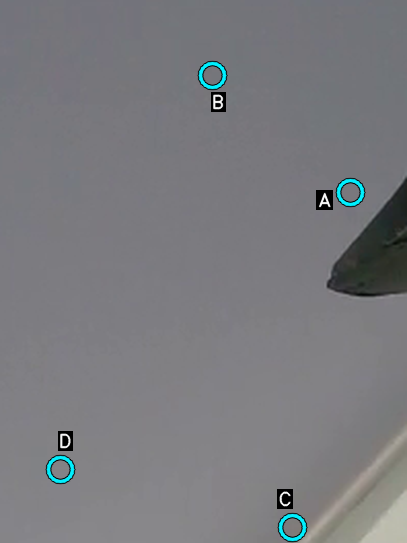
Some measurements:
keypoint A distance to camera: 16.8 inches.
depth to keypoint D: 15.1 inches.
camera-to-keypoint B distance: 14.6 inches.
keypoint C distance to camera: 18.4 inches.
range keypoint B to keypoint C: 10.2 inches.
